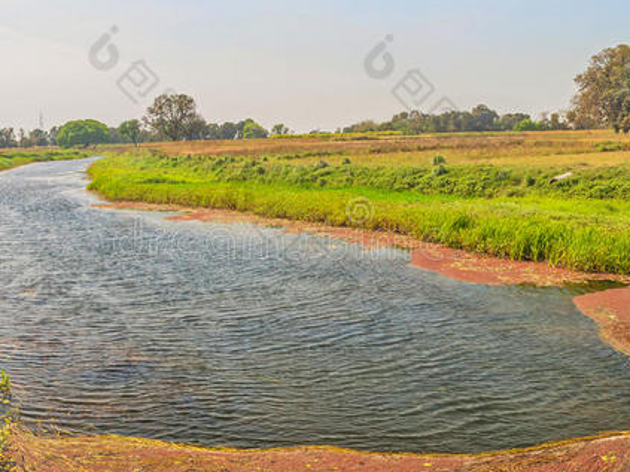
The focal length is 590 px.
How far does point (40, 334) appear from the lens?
1304cm

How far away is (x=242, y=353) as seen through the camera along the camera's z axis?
39.8 feet

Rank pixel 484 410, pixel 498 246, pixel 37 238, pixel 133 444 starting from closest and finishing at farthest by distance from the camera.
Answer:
pixel 133 444 < pixel 484 410 < pixel 498 246 < pixel 37 238

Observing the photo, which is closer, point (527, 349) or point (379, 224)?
point (527, 349)

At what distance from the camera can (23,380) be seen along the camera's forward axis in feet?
33.9

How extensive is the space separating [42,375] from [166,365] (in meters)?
2.23

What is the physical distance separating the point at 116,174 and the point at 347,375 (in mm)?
51723

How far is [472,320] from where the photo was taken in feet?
48.6

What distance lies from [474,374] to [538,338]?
3.02 meters

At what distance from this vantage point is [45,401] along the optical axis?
9.49 meters

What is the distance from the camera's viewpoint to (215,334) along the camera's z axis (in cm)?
1335

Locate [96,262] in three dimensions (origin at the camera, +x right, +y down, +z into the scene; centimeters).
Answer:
(-806, 99, 2125)

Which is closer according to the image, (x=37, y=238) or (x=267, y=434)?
(x=267, y=434)

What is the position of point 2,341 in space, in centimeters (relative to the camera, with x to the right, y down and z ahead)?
(-675, 228, 1240)

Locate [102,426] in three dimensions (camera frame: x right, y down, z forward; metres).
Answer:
(-3.19, 2.86, 8.69)

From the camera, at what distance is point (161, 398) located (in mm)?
9838

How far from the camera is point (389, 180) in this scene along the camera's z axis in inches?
1691

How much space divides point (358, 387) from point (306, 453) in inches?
106

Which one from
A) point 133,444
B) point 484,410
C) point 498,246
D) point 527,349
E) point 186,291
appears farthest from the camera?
point 498,246

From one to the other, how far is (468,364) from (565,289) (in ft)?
24.6

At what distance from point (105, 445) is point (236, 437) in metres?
1.83

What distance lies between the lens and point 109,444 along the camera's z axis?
8005mm

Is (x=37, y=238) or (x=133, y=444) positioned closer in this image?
(x=133, y=444)
